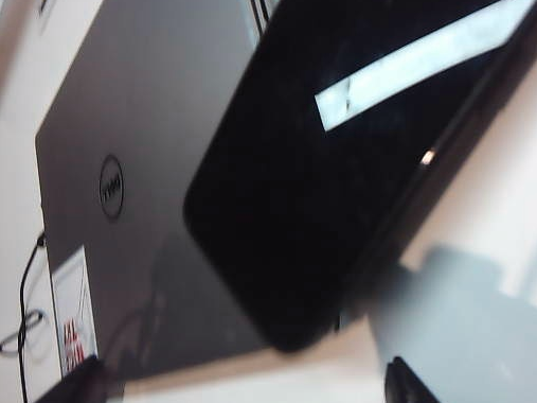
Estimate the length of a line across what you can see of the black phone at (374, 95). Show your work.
True size ≈ 8.1 cm
Edges: (269, 25), (465, 156)
Size in pixels = sqrt((465 - 269)^2 + (156 - 25)^2) = 236 px
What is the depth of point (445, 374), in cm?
14.6
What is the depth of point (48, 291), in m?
0.500
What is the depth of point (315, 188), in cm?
15.2
